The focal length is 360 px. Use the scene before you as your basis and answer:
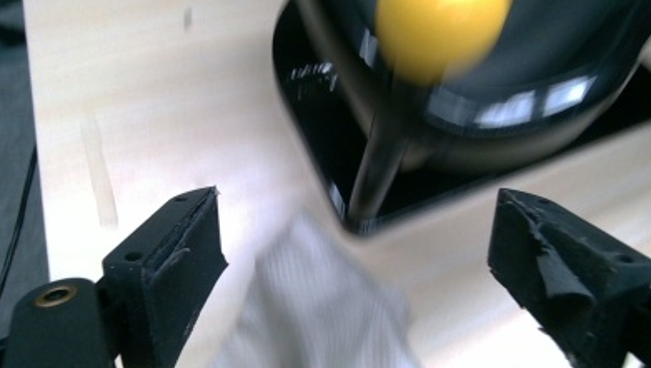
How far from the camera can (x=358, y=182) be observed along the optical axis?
0.17 m

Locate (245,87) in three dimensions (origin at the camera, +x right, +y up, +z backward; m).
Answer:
(-0.055, 0.066, -0.246)

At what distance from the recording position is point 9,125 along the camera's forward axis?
3.076 feet

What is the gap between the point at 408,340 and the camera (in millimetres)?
177

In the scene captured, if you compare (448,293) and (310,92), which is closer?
(448,293)

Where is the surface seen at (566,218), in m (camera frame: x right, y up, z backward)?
(0.051, -0.007, -0.077)

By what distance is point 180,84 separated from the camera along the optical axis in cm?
24.4

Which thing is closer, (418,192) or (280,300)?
(280,300)

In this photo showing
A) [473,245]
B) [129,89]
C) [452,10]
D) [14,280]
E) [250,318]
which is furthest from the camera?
[14,280]

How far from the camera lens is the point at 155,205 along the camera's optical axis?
0.658 ft

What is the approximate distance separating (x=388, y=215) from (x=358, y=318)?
0.06 m

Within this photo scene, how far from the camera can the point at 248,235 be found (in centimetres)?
19.7

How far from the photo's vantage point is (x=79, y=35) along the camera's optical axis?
10.15 inches

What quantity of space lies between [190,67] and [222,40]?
3.4cm

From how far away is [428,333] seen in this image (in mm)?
179

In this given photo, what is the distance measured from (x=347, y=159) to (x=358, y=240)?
0.169ft

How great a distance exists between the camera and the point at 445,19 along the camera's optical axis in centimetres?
9.1

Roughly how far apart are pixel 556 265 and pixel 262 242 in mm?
149

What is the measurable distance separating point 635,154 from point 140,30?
0.36m

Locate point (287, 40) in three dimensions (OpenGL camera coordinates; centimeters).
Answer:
(-2.8, 10.5, -26.6)

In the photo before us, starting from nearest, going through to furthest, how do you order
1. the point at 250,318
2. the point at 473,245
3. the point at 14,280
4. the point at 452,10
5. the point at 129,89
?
the point at 452,10 < the point at 250,318 < the point at 473,245 < the point at 129,89 < the point at 14,280

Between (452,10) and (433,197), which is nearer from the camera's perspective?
(452,10)

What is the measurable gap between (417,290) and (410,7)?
0.14 m
